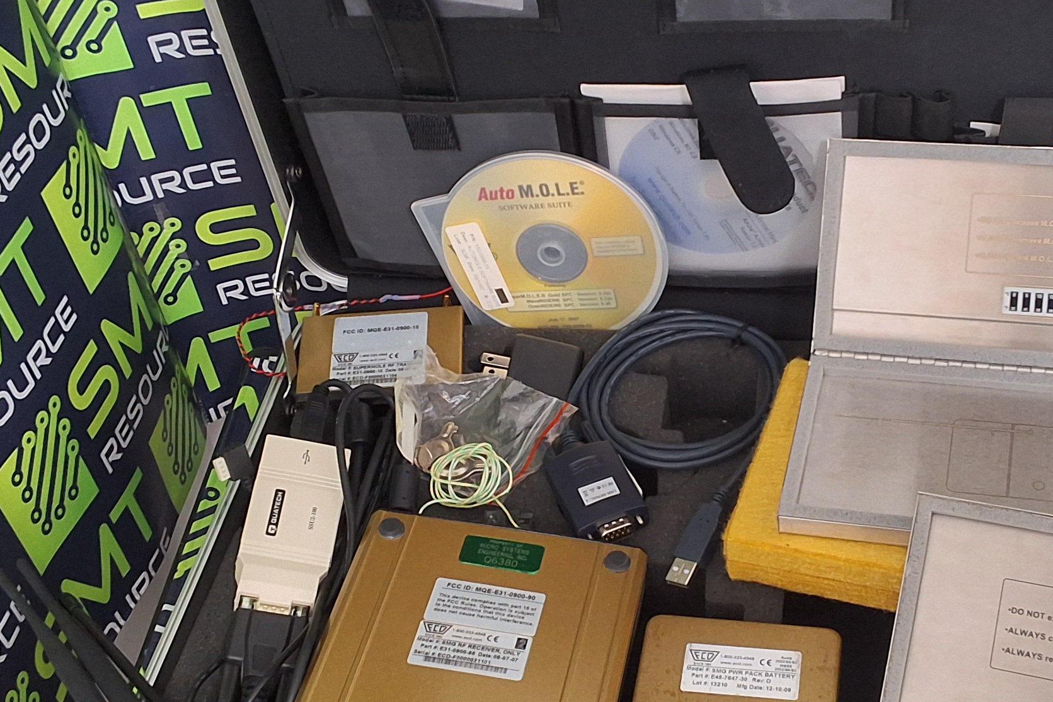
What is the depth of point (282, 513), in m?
0.757
